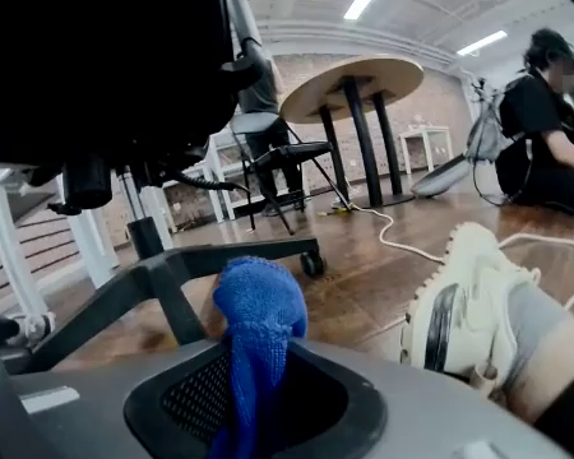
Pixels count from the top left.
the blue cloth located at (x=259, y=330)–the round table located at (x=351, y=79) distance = 126.8 cm.
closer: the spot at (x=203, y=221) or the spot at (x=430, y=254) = The spot at (x=430, y=254).
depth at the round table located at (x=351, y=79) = 92.1 cm.
